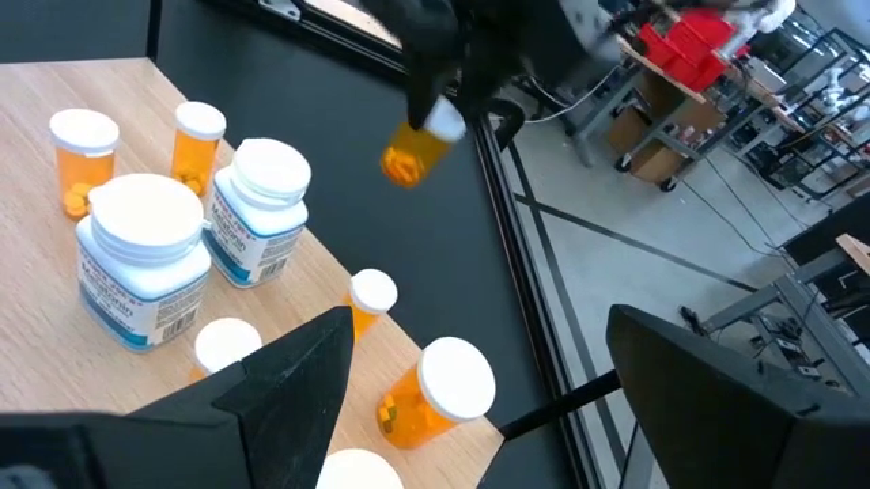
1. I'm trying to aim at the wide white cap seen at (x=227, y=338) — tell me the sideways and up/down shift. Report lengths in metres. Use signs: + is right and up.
-0.100, -0.047
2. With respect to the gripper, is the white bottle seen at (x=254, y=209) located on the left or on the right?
left
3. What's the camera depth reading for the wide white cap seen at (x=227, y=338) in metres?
0.186
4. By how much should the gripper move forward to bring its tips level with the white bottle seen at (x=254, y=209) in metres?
0.128
